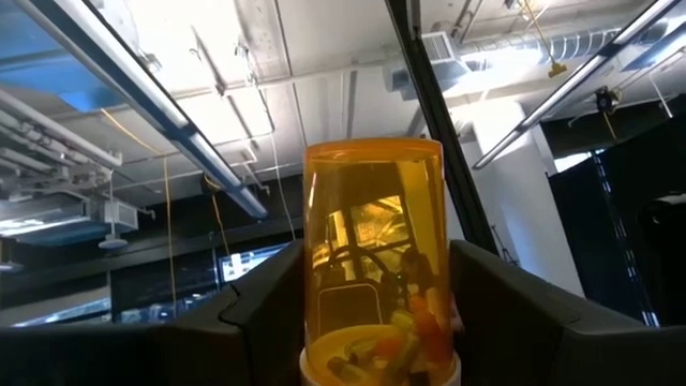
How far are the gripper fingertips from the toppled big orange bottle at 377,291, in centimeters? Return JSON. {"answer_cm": 2}
